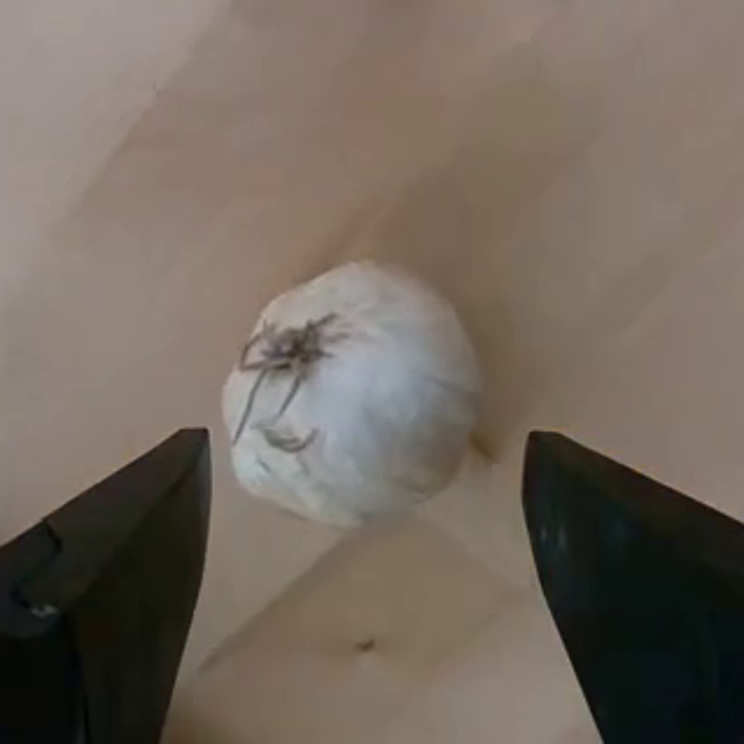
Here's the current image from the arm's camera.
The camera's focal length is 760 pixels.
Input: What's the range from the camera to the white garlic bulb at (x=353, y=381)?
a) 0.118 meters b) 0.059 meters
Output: a
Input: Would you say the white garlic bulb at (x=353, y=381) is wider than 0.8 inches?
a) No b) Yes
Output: b
